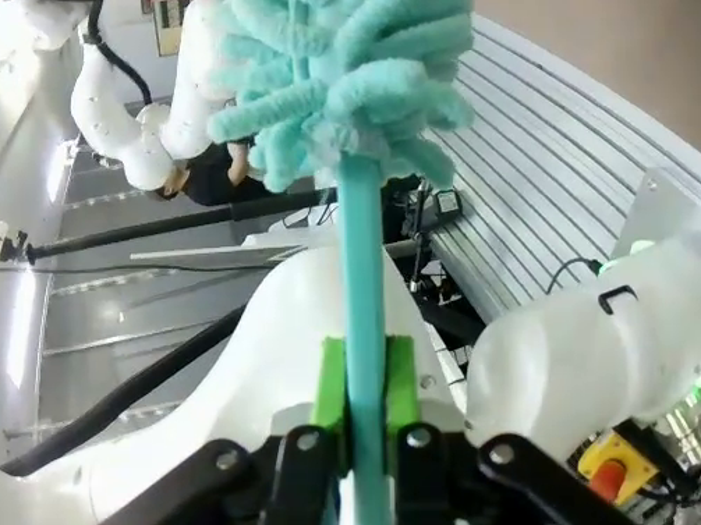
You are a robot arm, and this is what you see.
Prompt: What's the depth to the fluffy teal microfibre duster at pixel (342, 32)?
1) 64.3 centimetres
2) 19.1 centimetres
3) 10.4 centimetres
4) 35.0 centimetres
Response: 3

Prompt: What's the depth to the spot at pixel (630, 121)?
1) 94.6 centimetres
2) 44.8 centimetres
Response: 2

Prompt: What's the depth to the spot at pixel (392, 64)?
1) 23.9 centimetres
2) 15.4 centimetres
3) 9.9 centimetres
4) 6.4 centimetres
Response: 3

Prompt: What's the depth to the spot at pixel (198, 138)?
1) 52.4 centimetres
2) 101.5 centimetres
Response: 2

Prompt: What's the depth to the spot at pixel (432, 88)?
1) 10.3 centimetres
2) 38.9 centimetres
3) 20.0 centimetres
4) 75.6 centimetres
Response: 1

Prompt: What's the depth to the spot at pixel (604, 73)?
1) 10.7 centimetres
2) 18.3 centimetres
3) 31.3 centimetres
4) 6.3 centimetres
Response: 3

